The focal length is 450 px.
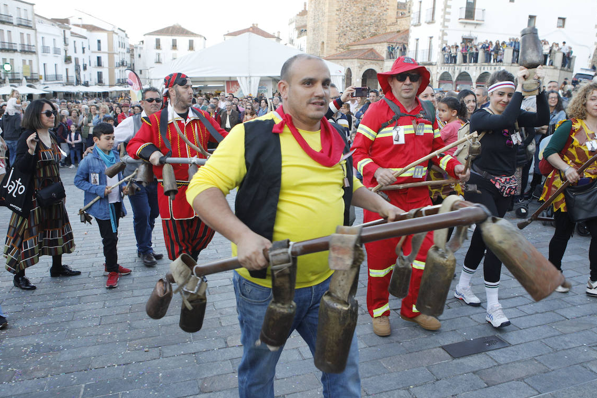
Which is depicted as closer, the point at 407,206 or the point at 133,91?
the point at 407,206

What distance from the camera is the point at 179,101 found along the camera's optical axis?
395cm

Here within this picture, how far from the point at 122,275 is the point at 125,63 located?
80632 millimetres

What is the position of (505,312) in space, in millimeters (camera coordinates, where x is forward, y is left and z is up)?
(4016, -1870, -1021)

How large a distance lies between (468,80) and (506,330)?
102 feet

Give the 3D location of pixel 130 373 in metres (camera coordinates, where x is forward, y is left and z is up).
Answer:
(3.19, 1.17, -1.21)

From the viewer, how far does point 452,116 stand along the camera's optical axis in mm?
5835

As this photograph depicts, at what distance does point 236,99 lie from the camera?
55.7ft

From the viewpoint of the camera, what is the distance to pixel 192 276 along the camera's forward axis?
2.04 m

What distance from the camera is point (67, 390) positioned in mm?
3002

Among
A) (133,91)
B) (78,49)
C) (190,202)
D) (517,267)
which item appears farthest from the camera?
(78,49)

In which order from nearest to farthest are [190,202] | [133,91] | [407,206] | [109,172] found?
[190,202] → [407,206] → [109,172] → [133,91]

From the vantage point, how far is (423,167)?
3674 millimetres

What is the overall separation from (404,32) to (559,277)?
46.2 metres

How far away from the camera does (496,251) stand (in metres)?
1.53

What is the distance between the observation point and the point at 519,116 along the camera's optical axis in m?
3.88

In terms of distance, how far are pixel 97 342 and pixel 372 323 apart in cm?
223

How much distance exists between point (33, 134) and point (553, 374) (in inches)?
192

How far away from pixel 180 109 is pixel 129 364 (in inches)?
83.4

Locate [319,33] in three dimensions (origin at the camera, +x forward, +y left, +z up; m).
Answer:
(50.40, -2.33, 18.60)

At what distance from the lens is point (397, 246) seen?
1.99 metres

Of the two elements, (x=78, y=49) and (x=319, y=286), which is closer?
(x=319, y=286)

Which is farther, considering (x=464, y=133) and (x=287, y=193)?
(x=464, y=133)
